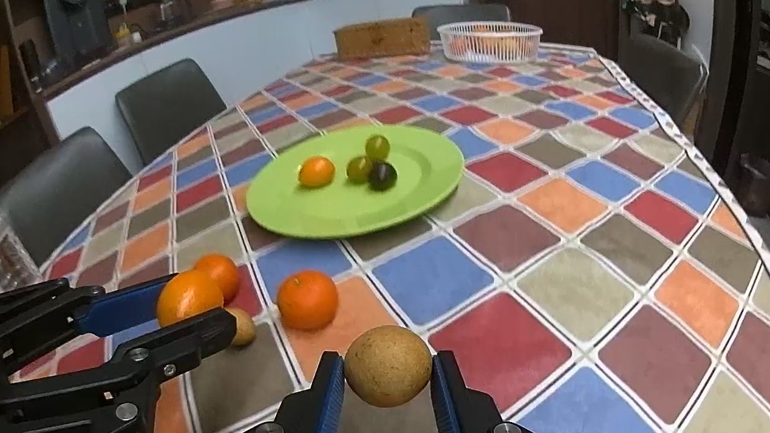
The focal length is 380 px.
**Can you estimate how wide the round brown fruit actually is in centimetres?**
2.7 cm

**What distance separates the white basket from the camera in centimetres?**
69.3 cm

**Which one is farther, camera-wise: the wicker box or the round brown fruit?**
the wicker box

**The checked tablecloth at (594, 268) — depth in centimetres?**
24.5 cm

